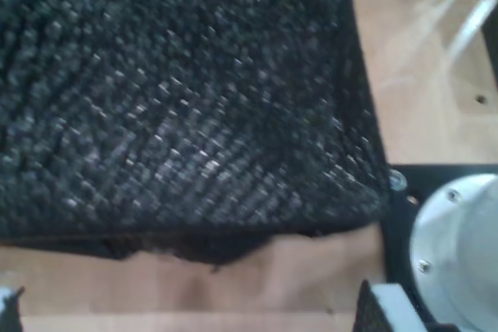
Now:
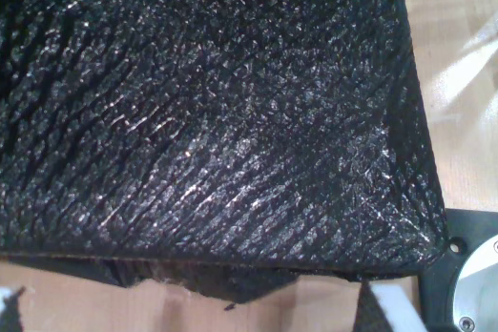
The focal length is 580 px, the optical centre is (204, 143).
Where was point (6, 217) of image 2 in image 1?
[6, 209]
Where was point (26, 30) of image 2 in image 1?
[2, 35]
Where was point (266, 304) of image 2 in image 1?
[245, 264]
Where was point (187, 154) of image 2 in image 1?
[158, 138]
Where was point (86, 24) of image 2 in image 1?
[58, 26]
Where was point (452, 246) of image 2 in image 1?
[409, 198]
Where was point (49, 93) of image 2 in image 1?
[31, 94]
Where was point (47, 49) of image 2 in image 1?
[24, 52]
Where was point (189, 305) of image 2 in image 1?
[179, 271]
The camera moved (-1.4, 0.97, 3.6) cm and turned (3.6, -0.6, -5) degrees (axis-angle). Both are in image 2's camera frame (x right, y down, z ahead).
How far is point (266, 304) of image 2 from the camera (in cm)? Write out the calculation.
Same point in image 1: (245, 264)
Lens distortion: small
With the camera's turn undone = (245, 264) rotated by (-3.6, 0.6, 5) degrees = (239, 306)
Shift in x = 239 - 266 = -27 px
Pixels from centre = 239 - 204 = 35 px
Depth = (focal length * move right - pixels from centre * move ahead) / shift = (580 * (-1.4) - 35 * 3.6) / (-27) = (-812 - 126) / (-27) = -938 / (-27) = 34.7 cm
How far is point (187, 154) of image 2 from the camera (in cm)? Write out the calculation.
Same point in image 1: (158, 138)
Lens distortion: small
With the camera's turn undone = (158, 138) rotated by (-3.6, 0.6, 5) degrees = (163, 171)
Shift in x = 163 - 187 = -24 px
Pixels from centre = 163 - 204 = -41 px
Depth = (focal length * move right - pixels from centre * move ahead) / shift = (580 * (-1.4) - (-41) * 3.6) / (-24) = (-812 - (-147.6)) / (-24) = -664.4 / (-24) = 27.7 cm
